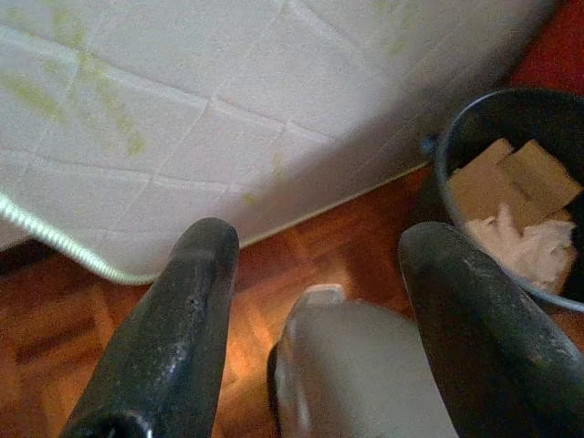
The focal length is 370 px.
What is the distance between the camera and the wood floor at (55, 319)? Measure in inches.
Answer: 22.4 in
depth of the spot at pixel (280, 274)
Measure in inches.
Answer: 24.7 in
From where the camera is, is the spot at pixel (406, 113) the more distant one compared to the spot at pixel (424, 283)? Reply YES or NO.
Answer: YES
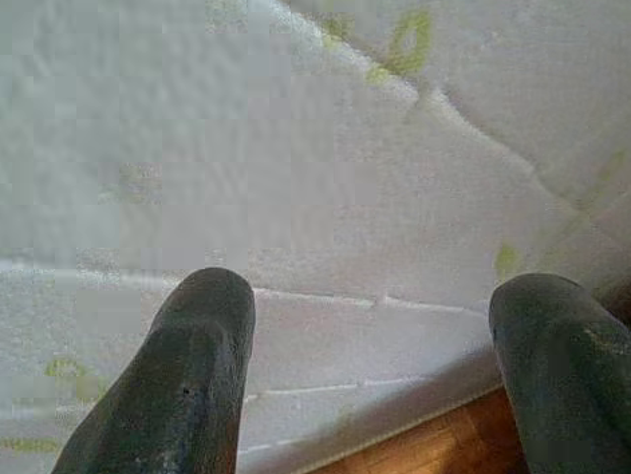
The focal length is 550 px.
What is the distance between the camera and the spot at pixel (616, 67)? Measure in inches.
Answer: 8.0 in
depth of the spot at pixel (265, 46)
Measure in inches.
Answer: 5.6 in
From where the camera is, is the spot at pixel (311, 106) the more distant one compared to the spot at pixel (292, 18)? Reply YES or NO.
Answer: YES
